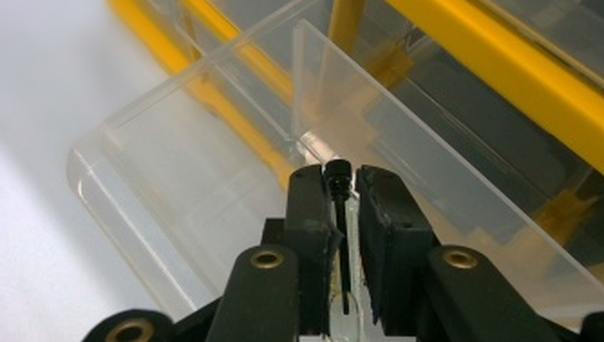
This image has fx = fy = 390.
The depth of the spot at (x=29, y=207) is 29.0 cm.
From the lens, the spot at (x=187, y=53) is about 30.4 cm away.
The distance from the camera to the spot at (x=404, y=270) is 7.4 cm.
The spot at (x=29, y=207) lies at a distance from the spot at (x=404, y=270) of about 30.8 cm.
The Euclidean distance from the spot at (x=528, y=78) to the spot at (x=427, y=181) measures 4.3 cm.
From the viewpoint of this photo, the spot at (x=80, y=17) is 37.1 cm away.
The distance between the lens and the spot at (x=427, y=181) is 12.5 cm.
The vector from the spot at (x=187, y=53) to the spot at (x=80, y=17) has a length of 14.7 cm.
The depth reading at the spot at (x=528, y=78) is 9.4 cm.
